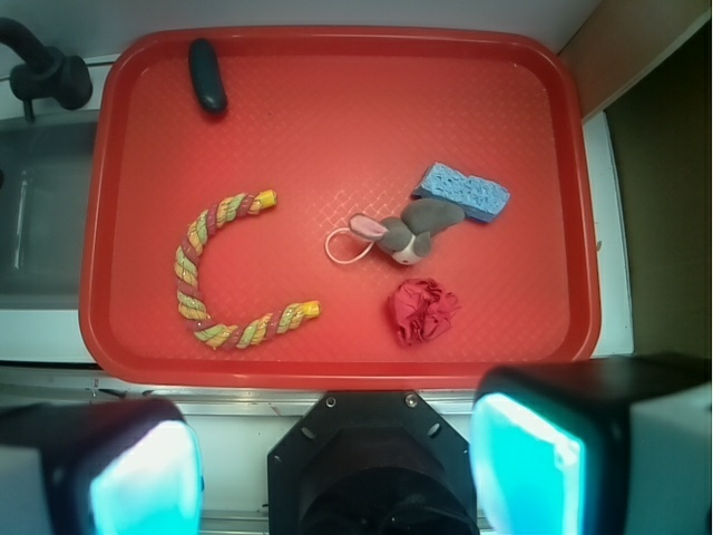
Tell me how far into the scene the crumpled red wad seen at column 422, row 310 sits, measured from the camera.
Looks like 26.6 centimeters.
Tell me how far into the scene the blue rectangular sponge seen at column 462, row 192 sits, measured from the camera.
Looks like 28.9 centimeters.
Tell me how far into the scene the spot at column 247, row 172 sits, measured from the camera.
Looks like 31.0 centimeters.
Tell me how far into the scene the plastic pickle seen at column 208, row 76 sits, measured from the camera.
Looks like 30.3 centimeters.
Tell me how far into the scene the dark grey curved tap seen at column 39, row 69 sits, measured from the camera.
Looks like 27.8 centimeters.
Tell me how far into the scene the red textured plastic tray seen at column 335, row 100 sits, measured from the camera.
Looks like 31.9 centimeters.
